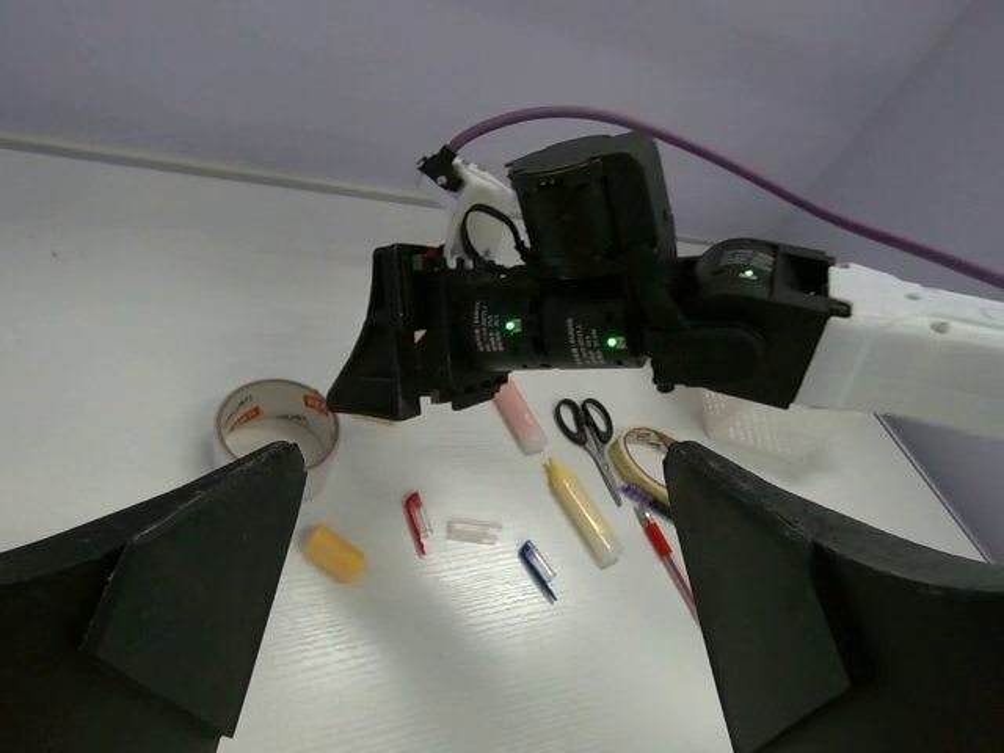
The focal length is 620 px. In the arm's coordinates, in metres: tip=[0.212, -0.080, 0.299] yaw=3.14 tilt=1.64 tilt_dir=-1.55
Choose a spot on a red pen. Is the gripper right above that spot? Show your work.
Red pen: at (419, 524)
Where the gripper would land: (316, 740)
Offset right in the image ≈ 0.047 m
Offset up in the image ≈ 0.147 m
Image right, in the arm's axes = (cos(yaw), sin(yaw)) = (cos(3.14), sin(3.14)) = (-1.000, 0.002)
Image up, in the arm's axes = (-sin(yaw), cos(yaw)) = (-0.002, -1.000)
Move = offset right * image right + offset up * image up = 0.047 * (-1.000, 0.002) + 0.147 * (-0.002, -1.000) = (-0.047, -0.147) m
Target = tip + move = (0.212, -0.080) + (-0.047, -0.147) = (0.165, -0.227) m
Distance to move = sqrt((-0.047)^2 + (-0.147)^2) = 0.154 m
Lined up (within 0.02 m)? 0.154 >= 0.02, so no
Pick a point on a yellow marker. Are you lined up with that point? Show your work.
Yellow marker: at (593, 529)
Where the gripper would land: (316, 740)
Offset right in the image ≈ 0.192 m
Offset up in the image ≈ 0.169 m
Image right, in the arm's axes = (cos(yaw), sin(yaw)) = (cos(3.14), sin(3.14)) = (-1.000, 0.002)
Image up, in the arm's axes = (-sin(yaw), cos(yaw)) = (-0.002, -1.000)
Move = offset right * image right + offset up * image up = 0.192 * (-1.000, 0.002) + 0.169 * (-0.002, -1.000) = (-0.192, -0.169) m
Target = tip + move = (0.212, -0.080) + (-0.192, -0.169) = (0.020, -0.249) m
Distance to move = sqrt((-0.192)^2 + (-0.169)^2) = 0.256 m
Lined up (within 0.02 m)? 0.256 >= 0.02, so no
